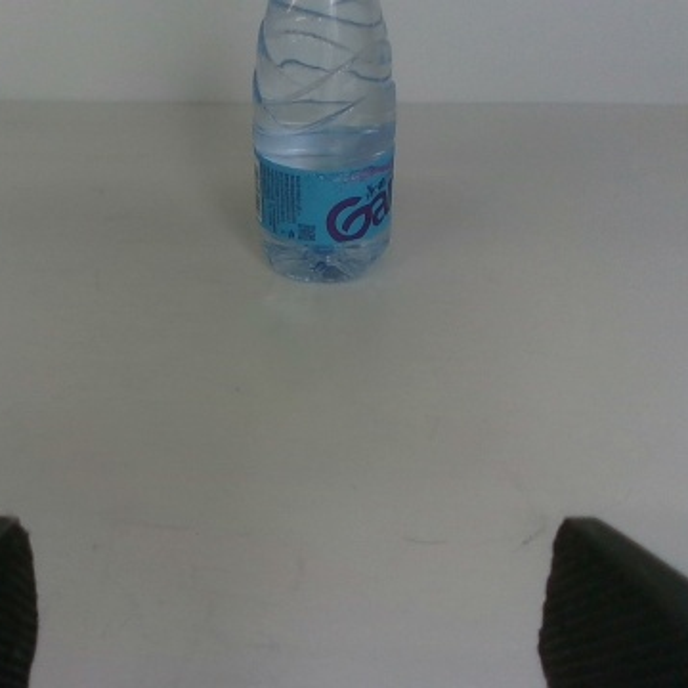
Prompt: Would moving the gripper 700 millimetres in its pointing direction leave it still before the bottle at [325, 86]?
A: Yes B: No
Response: B

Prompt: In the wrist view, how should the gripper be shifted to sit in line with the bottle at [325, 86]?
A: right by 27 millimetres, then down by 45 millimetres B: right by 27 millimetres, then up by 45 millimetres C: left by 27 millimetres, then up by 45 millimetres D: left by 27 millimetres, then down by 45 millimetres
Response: B

